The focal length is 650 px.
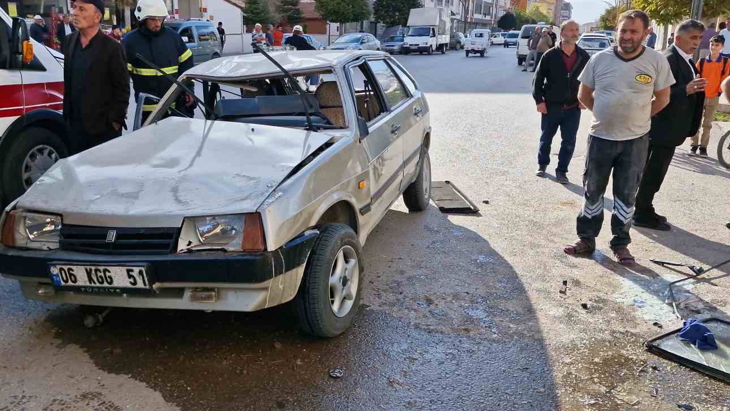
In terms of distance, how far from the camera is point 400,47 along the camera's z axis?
3972 centimetres

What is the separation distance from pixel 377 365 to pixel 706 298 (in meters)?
2.42

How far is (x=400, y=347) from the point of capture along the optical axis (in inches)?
139

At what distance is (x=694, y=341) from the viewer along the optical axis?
145 inches

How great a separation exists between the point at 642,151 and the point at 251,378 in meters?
3.48

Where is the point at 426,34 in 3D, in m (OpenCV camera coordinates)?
(3.78, -10.49, 40.24)

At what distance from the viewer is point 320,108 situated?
445cm

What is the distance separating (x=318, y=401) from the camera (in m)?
2.96

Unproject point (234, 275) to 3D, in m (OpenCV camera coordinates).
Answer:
(-0.59, 0.31, 2.91)

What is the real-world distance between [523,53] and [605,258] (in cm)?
2646

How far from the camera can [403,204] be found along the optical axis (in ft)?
21.5

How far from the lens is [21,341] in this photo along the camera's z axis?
3.41 metres

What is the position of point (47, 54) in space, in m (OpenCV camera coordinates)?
(-2.75, -1.31, 5.51)

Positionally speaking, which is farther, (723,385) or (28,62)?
(28,62)

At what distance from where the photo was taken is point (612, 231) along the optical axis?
5.23 metres

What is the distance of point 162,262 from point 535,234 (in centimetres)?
366

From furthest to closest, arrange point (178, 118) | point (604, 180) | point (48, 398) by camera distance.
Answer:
point (604, 180)
point (178, 118)
point (48, 398)

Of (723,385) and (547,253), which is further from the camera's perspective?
(547,253)

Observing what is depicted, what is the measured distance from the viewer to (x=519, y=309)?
13.5ft

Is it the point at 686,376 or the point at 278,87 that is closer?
the point at 686,376

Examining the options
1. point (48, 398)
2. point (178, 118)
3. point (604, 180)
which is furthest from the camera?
point (604, 180)

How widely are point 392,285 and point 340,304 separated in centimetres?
91

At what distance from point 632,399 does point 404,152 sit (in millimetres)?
2631
